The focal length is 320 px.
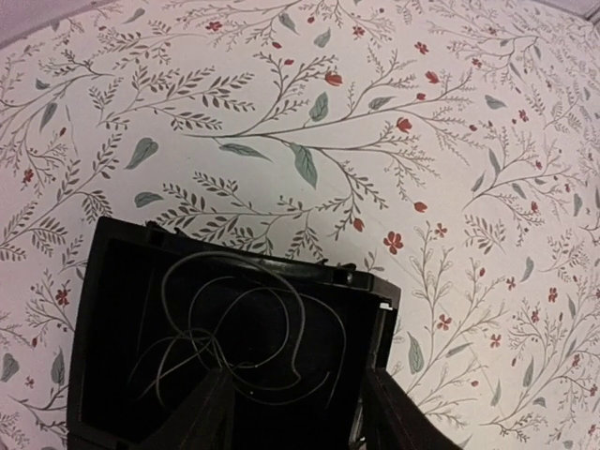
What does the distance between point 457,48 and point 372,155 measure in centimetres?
19.3

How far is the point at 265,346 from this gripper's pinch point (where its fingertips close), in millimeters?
122

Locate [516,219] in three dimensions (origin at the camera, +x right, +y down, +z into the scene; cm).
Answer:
(21.2, -0.1, 25.9)

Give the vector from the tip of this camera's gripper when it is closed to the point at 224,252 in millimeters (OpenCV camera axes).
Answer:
(-34, -37, 51)

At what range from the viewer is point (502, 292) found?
0.796ft

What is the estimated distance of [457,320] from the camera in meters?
0.233

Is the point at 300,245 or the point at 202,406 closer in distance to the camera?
the point at 202,406

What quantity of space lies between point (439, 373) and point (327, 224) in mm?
153

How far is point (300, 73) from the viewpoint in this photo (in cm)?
26.0

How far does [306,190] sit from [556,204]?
0.921 ft

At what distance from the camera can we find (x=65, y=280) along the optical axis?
0.660 feet

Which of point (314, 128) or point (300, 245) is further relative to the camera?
point (314, 128)

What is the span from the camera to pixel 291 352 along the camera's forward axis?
209mm

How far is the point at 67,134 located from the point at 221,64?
15.1cm

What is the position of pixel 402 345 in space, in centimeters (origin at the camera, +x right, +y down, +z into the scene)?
(8.1, 9.6, 22.3)

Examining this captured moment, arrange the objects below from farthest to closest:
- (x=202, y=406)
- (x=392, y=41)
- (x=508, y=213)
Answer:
(x=392, y=41) > (x=508, y=213) > (x=202, y=406)

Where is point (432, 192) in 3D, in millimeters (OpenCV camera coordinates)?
(114, -23, 252)

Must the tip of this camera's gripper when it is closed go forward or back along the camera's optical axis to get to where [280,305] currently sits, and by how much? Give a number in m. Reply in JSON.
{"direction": "forward", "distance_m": 0.121}

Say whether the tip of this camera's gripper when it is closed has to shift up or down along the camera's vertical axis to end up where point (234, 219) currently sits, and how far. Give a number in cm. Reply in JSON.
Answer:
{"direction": "up", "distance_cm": 5.2}

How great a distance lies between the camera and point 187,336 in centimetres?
20.3

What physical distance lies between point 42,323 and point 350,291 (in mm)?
238

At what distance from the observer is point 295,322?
0.702ft

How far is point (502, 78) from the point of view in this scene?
0.976ft

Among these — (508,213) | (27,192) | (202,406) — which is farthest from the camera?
(508,213)

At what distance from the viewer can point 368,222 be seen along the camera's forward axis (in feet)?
0.786

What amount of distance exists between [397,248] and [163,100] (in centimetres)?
22.6
